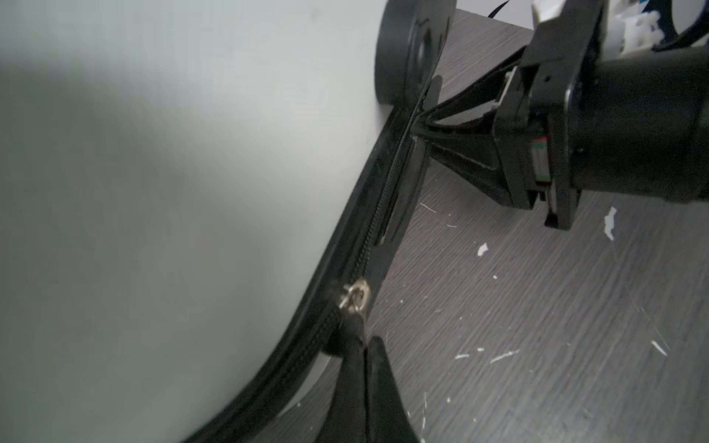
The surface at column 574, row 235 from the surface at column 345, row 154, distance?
The direct distance between the surface at column 574, row 235 and the surface at column 345, row 154 works out to 9.0 in.
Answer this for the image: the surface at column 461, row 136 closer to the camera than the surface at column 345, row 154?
no
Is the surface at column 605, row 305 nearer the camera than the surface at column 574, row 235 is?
yes
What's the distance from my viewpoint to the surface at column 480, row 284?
Relative to the camera, the surface at column 480, row 284 sits at a depth of 7.5 in.
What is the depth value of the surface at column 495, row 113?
Measured from the camera, the surface at column 495, row 113 is 4.6 in away.
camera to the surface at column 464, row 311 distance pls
Along the camera's viewing axis, the surface at column 464, row 311 is 7.1 in out.
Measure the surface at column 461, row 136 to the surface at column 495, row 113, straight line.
The real-world distance between the surface at column 461, row 136 and the surface at column 495, row 113 is approximately 0.9 in.
